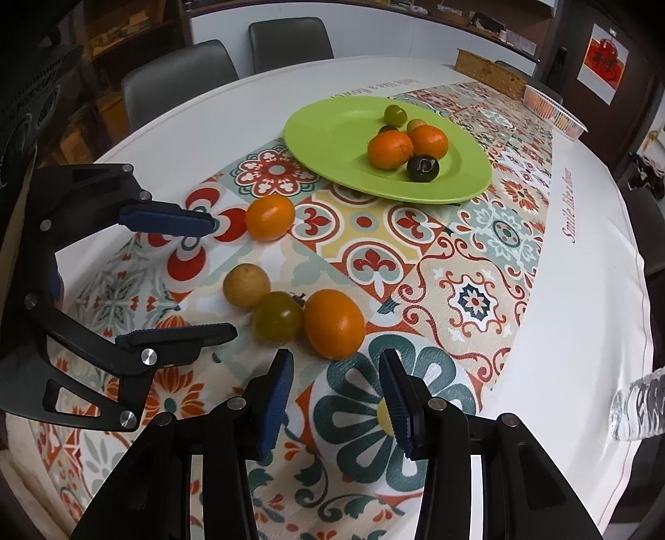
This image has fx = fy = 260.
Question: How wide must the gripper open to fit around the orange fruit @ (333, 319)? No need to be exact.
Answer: ~3 cm

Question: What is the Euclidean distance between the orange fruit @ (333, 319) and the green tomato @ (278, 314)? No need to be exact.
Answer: ~3 cm

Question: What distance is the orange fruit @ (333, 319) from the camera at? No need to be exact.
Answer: ~12 cm

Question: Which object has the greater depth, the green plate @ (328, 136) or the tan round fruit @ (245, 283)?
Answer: the green plate

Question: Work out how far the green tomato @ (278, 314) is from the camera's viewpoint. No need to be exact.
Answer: ~13 cm

